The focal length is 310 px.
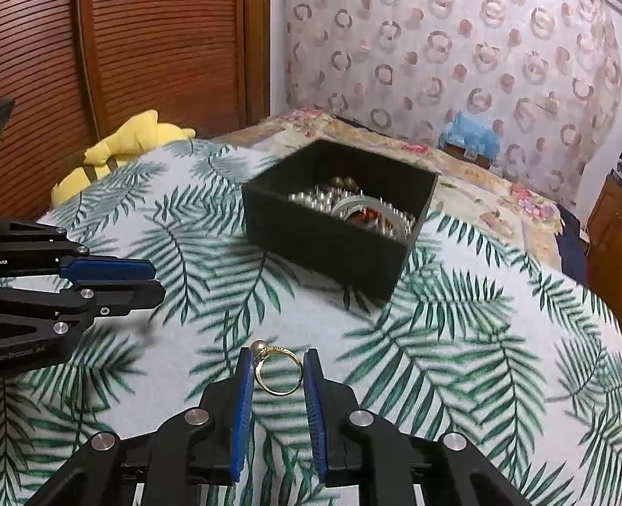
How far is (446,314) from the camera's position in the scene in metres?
0.215

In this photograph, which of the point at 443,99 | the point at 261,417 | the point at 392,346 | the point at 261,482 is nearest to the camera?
the point at 261,482

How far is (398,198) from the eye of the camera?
295 millimetres

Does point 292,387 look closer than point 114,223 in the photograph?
Yes

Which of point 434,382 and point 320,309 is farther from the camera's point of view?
point 320,309

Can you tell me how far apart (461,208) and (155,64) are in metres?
1.145

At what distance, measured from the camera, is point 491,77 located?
1.428 meters

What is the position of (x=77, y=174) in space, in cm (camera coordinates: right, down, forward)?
(-52.0, -19.5, 53.2)

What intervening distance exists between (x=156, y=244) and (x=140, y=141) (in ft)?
1.674

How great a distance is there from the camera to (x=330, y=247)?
0.214 m

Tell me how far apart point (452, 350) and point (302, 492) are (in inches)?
5.33

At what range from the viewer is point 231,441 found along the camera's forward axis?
0.225 ft

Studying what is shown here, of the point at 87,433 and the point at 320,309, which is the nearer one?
the point at 87,433

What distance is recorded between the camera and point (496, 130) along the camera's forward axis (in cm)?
159.5

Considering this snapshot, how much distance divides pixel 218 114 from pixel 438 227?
3.907 feet

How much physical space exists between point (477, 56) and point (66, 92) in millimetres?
2054

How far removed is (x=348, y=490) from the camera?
0.122 meters

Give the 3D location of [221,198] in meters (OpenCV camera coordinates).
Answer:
(-0.095, -0.059, 0.316)

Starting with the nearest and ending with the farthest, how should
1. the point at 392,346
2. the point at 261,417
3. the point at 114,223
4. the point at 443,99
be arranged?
the point at 261,417 < the point at 392,346 < the point at 114,223 < the point at 443,99

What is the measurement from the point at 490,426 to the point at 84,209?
0.452 metres

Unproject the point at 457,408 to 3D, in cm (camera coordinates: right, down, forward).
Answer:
(9.5, 9.3, 15.8)

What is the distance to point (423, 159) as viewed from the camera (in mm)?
1197

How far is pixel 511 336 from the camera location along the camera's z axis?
0.201 meters
